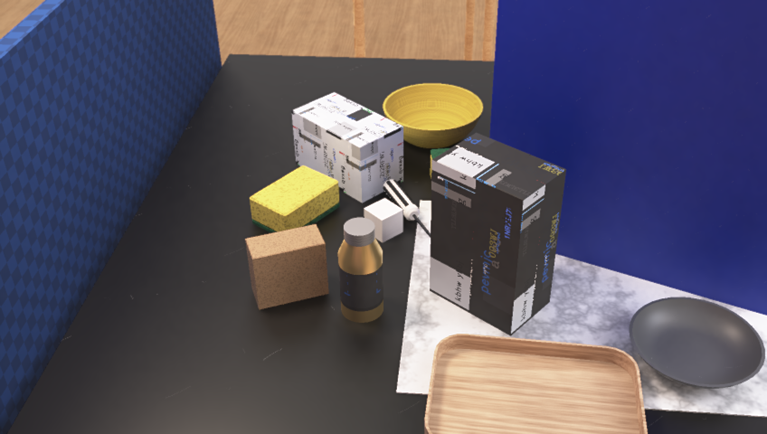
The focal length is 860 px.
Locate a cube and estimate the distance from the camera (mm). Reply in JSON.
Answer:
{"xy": [385, 219], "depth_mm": 955}

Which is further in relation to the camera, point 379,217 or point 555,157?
point 379,217

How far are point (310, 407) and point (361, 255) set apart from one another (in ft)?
0.49

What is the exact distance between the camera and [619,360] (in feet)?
2.61

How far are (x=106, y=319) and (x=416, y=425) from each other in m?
0.34

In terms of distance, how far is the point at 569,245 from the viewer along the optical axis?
93.0 cm

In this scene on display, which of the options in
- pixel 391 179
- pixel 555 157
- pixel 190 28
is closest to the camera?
pixel 555 157

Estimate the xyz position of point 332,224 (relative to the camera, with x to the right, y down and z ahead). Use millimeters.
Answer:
(-60, 9, 1000)

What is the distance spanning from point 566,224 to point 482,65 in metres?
0.49

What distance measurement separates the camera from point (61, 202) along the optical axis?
0.87 metres

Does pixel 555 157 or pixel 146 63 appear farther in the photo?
pixel 146 63

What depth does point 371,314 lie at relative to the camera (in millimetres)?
857

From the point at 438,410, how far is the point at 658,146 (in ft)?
1.07

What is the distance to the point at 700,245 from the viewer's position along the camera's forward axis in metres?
0.85

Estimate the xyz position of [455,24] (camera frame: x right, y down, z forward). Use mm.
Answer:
(276, -737, 3286)

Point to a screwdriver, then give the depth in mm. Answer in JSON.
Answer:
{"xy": [403, 202], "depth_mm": 1001}

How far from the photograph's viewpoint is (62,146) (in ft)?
2.86

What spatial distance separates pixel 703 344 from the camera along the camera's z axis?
32.25 inches

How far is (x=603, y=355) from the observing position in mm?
801
